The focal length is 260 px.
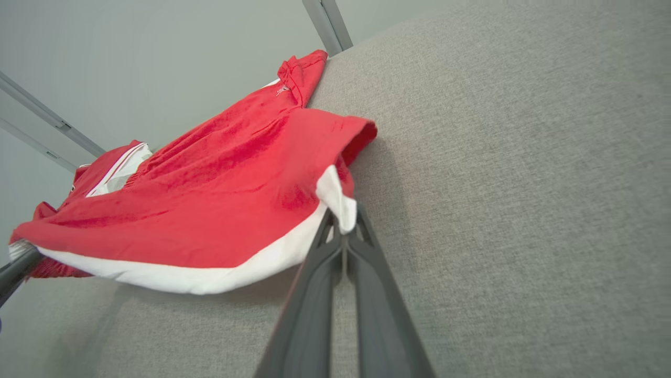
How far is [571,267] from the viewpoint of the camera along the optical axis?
0.335ft

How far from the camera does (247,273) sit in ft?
0.43

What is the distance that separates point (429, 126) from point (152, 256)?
20.4cm

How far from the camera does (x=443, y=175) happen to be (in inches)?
5.97

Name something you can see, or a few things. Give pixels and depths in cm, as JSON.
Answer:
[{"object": "garment", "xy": [209, 199], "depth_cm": 21.8}]

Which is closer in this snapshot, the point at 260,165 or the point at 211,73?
the point at 260,165

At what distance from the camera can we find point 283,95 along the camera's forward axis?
298 millimetres

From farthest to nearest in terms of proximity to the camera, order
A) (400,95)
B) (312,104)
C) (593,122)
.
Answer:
(312,104) → (400,95) → (593,122)

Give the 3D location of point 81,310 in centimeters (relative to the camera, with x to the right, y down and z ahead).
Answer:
(-26.7, 12.8, 25.3)

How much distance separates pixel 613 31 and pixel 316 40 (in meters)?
0.59

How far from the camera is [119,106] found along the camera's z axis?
0.79 m

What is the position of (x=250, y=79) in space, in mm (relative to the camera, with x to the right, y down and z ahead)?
(-241, -307, 718)

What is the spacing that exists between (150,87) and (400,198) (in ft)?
2.92

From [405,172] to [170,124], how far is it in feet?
3.03

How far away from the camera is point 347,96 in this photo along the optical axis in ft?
0.83

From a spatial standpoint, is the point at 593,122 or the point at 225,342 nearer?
the point at 593,122

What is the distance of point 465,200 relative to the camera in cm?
13.7

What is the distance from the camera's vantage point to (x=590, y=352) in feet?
0.29
